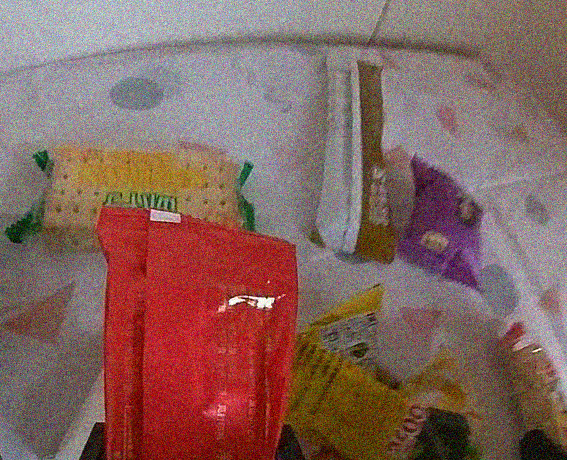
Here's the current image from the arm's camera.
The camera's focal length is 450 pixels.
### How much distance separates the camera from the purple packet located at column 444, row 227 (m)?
approximately 0.222 m

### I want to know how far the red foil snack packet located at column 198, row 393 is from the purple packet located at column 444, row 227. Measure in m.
approximately 0.168 m

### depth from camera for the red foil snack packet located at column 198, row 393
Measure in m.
approximately 0.096 m

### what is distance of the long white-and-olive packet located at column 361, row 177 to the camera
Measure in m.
approximately 0.237 m

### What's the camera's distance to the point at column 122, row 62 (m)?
approximately 0.261 m

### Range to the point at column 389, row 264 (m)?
approximately 0.227 m

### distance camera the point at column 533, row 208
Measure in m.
approximately 0.299 m

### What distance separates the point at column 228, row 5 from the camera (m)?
approximately 0.290 m

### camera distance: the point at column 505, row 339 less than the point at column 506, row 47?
yes

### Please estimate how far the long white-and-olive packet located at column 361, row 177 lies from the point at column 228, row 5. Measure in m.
approximately 0.162 m

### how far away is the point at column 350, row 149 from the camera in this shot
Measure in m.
approximately 0.249 m

